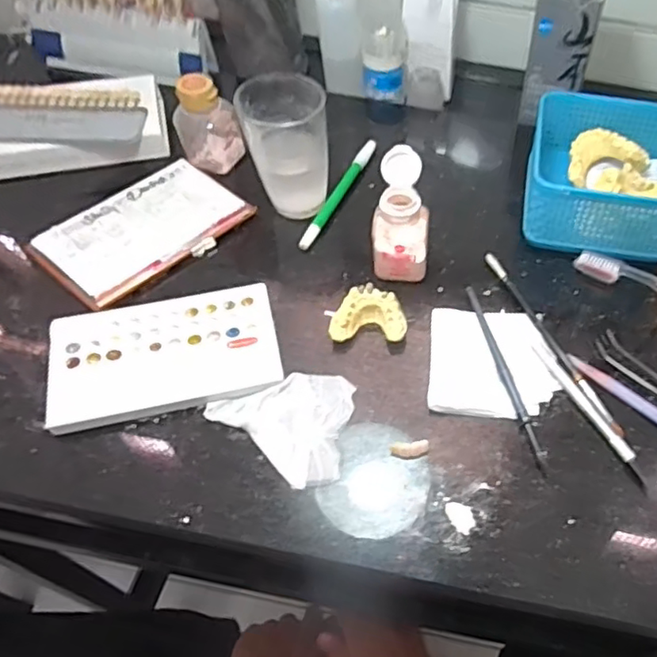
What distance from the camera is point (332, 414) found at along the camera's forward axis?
0.419 metres

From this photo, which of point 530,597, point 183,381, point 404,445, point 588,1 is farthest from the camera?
point 588,1

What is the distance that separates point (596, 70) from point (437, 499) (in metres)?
0.524

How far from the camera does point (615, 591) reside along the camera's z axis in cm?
31.3

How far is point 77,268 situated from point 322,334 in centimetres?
19.7

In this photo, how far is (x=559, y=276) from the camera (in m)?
0.475

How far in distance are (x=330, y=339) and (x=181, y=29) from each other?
1.233 ft

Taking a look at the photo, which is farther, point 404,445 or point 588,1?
point 588,1

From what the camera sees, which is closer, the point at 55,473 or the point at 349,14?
the point at 55,473

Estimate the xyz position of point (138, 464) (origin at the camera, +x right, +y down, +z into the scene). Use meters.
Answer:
(-0.121, 0.093, 0.413)

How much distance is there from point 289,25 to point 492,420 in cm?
50.5

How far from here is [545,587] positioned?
323 millimetres

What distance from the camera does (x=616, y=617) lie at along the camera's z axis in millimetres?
305

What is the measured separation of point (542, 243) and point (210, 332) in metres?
0.279

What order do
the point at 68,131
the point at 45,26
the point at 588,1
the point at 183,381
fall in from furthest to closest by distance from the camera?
the point at 45,26, the point at 68,131, the point at 588,1, the point at 183,381

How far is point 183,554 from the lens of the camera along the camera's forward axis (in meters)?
0.496

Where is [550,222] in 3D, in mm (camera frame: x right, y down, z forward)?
(183, -85, 474)

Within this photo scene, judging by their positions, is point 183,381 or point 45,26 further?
point 45,26

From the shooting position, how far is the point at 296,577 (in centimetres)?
51.9

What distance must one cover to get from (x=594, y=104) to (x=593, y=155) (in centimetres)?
4.4

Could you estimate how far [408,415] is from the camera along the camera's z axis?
411 millimetres

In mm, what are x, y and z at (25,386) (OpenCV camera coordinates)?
(-206, 47, 467)

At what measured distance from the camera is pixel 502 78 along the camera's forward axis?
0.679 m
